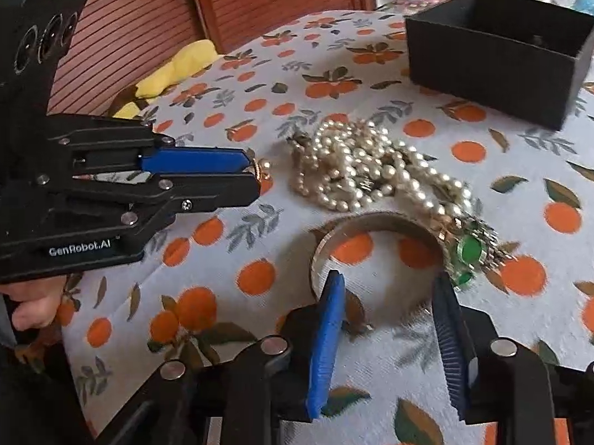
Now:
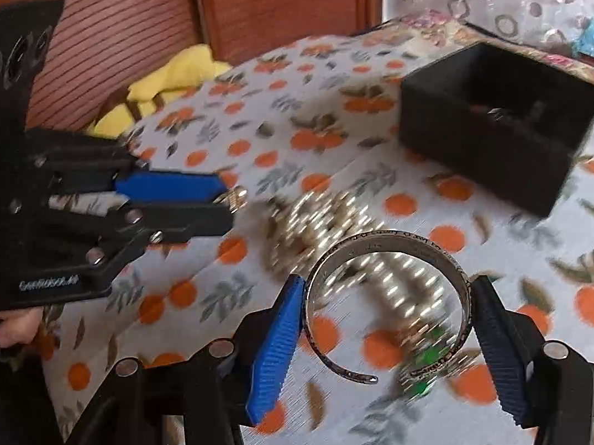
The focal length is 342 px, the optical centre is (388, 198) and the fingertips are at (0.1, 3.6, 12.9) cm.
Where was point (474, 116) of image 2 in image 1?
[479, 36]
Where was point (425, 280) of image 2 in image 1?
[454, 183]
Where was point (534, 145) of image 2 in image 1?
[539, 53]
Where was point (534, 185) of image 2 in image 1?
[543, 97]
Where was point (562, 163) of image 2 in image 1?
[566, 71]
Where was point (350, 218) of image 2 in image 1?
[371, 140]
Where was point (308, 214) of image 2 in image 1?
[330, 138]
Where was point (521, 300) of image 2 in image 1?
[547, 198]
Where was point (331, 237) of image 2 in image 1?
[355, 156]
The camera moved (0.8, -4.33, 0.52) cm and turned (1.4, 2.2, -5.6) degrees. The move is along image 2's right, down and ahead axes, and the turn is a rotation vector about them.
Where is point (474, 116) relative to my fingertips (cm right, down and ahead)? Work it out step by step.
Match in image 1: (479, 36)
Lens distortion: too large to triangulate
Depth by eye ≈ 20.0 cm
Right of the camera ≈ 5.3 cm
Down from the camera ≈ -5.0 cm
Offset = (right, down, depth) - fingertips = (5.3, -5.0, 20.0) - (0.1, 3.6, 12.9) = (5.2, -8.6, 7.1) cm
Between the fingers? no
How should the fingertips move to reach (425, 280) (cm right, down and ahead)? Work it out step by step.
Match in image 1: (454, 183)
Lens distortion: small
With the camera's turn undone = (454, 183) rotated by (-1.4, -2.2, 5.6) degrees = (441, 197)
Shift in y = 197 - 280 = -83 px
Pixels from centre = 197 - 198 = -1 px
Depth = (focal length × move down - pixels from centre × move ahead) / shift = (342 × (-4.33) - (-1) × 0.52) / (-83) = (-1480.86 - (-0.52)) / (-83) = -1480.34 / (-83) = 17.8 cm
Right of the camera ≈ 2.0 cm
Down from the camera ≈ 4.4 cm
Offset = (right, down, depth) - fingertips = (2.0, 4.4, 17.8) - (0.1, 3.6, 12.9) = (1.9, 0.8, 4.9) cm
Between the fingers? no
